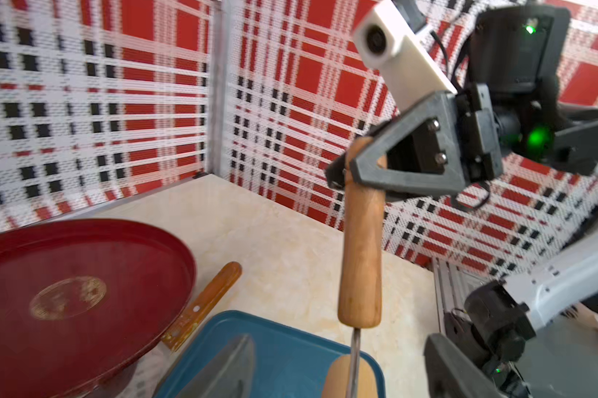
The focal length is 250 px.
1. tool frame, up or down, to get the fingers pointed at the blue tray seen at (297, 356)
Down.
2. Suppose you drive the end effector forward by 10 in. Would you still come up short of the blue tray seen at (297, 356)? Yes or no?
No.
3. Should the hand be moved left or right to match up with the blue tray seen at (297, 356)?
Left.
